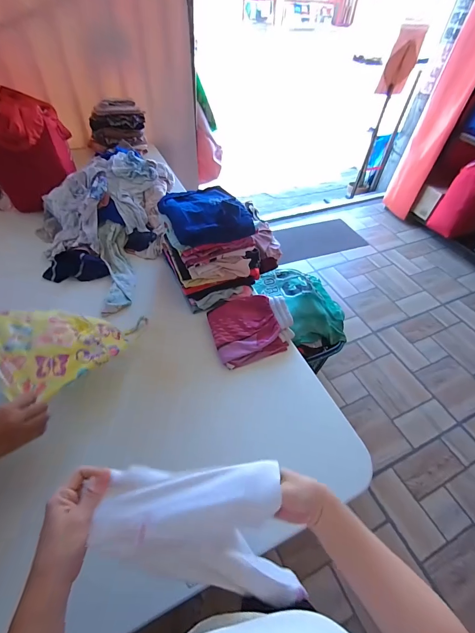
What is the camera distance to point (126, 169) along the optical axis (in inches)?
39.94

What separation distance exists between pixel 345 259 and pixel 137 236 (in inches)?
65.54

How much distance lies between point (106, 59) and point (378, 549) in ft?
6.233

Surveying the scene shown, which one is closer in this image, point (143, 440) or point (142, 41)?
point (143, 440)

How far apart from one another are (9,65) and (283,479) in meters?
1.837

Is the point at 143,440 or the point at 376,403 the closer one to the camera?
the point at 143,440

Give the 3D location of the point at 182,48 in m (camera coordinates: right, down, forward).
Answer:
(-0.257, -1.263, 1.413)

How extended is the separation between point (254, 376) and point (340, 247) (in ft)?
6.581

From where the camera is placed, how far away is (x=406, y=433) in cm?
143.6

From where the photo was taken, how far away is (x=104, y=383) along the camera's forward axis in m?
0.638

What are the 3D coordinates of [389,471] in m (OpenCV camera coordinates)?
(0.653, 0.665, 1.291)

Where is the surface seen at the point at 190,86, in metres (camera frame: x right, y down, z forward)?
(-0.246, -1.190, 1.550)

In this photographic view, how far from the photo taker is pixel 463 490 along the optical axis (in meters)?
1.266

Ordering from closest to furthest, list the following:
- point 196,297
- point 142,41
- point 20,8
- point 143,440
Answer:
point 143,440, point 196,297, point 20,8, point 142,41

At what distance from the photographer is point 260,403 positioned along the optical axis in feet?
2.387

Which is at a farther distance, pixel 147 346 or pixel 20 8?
pixel 20 8

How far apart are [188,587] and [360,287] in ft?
6.370

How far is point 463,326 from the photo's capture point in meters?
1.858

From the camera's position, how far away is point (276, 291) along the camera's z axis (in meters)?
1.212

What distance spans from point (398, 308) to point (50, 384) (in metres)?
1.990

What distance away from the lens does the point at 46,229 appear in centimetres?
104.1

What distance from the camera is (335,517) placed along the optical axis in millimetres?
361

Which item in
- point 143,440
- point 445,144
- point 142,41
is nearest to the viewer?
point 143,440
